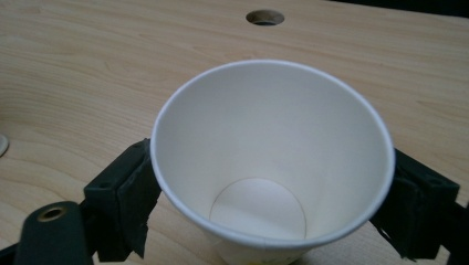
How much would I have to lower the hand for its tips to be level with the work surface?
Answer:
Approximately 49 mm.
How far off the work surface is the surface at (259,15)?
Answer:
Approximately 0 mm.
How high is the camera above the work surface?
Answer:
Approximately 138 mm.
